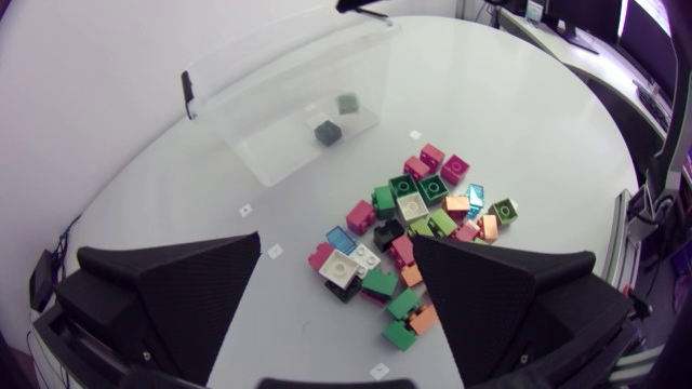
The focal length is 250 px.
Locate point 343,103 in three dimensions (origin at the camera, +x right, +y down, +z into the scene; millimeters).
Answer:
(10, -100, 325)

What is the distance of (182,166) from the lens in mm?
426

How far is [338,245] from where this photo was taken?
269 millimetres

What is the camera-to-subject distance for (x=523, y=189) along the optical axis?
29.9 centimetres

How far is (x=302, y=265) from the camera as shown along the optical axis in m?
0.290

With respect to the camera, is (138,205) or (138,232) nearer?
(138,232)

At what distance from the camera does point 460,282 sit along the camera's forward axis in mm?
67

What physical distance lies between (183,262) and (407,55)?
24.83 inches

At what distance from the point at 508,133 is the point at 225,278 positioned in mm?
474

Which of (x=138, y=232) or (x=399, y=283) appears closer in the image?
(x=399, y=283)

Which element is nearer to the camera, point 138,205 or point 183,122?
point 138,205

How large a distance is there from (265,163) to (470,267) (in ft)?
0.970

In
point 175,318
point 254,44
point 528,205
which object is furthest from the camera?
point 254,44

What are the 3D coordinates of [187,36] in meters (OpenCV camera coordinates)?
(-0.348, -0.329, 0.428)

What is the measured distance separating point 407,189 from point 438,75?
33.3cm

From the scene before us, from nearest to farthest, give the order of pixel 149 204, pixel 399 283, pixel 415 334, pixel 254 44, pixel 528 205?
pixel 415 334
pixel 399 283
pixel 528 205
pixel 254 44
pixel 149 204

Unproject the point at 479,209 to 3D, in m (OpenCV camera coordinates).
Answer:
(0.183, 0.042, 0.272)

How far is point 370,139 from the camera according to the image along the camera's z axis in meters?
0.394

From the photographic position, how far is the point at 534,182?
0.302 m

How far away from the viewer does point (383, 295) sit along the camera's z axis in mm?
218

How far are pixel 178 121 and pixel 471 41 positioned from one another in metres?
0.870

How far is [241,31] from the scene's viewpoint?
516 millimetres

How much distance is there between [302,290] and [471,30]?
896mm
